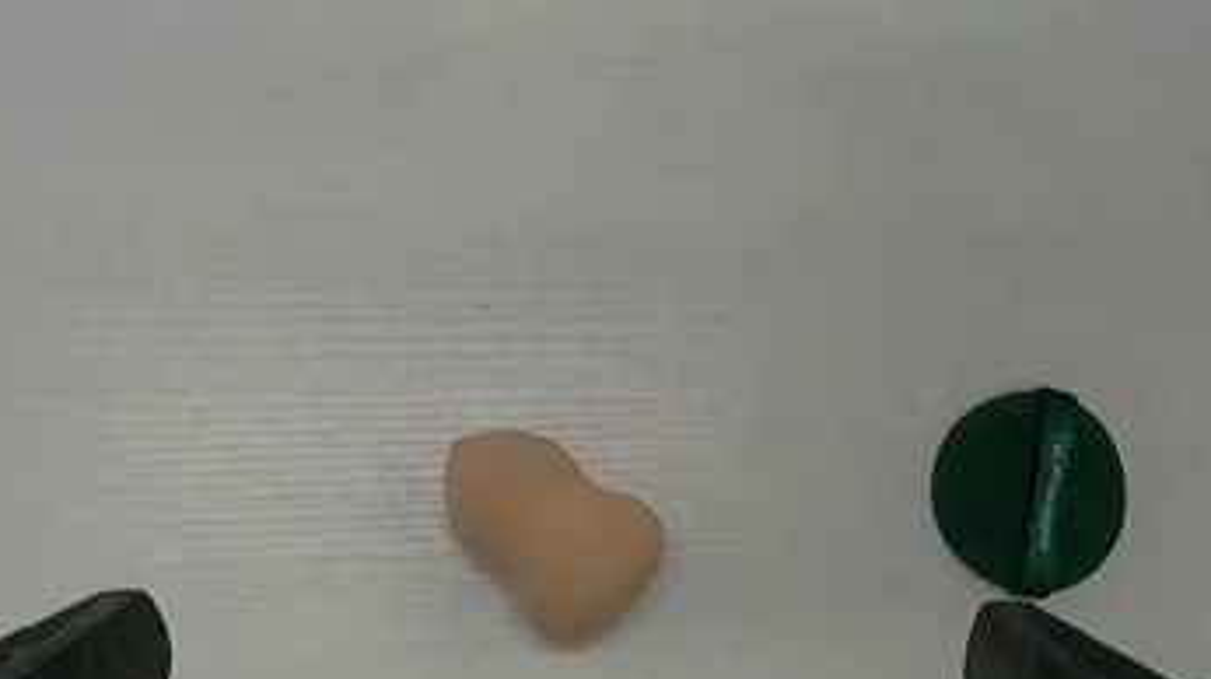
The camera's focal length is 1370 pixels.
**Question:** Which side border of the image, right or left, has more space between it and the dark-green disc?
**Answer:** left

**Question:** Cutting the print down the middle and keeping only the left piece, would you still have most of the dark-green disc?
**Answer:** no

